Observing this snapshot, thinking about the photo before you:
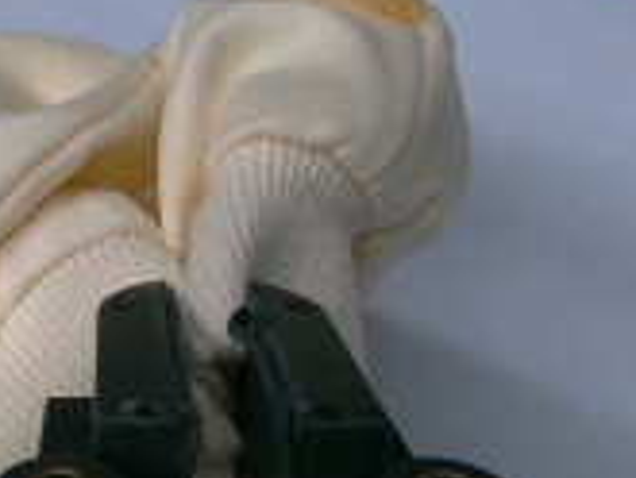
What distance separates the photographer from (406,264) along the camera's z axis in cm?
24.1

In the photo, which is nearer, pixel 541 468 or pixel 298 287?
pixel 298 287

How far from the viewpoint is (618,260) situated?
0.236 m

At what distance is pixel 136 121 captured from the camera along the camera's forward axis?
124 mm

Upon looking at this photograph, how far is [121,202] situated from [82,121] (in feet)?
0.043

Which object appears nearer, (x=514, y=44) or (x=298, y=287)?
(x=298, y=287)

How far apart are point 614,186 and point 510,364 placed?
6.0 cm

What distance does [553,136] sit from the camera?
0.259 meters

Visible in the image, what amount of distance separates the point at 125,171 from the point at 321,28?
3.6cm

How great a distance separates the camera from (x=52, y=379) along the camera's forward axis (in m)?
0.097

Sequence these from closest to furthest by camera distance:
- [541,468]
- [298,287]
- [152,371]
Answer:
[152,371]
[298,287]
[541,468]

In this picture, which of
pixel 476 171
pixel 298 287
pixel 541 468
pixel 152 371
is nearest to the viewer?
pixel 152 371

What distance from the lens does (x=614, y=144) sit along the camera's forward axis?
10.08 inches

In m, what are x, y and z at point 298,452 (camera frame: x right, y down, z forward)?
(-0.002, 0.019, 0.074)

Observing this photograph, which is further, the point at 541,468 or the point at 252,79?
the point at 541,468

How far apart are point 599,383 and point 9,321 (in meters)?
0.159

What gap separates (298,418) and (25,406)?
3.9cm

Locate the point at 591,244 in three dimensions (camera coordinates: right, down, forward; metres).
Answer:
(0.068, 0.002, 0.239)

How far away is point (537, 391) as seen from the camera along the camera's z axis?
218mm

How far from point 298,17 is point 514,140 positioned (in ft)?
0.476

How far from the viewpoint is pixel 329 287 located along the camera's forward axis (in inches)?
4.67

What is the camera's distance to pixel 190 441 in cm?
7.3

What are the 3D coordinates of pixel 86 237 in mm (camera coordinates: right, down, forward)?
(-30, 0, 107)
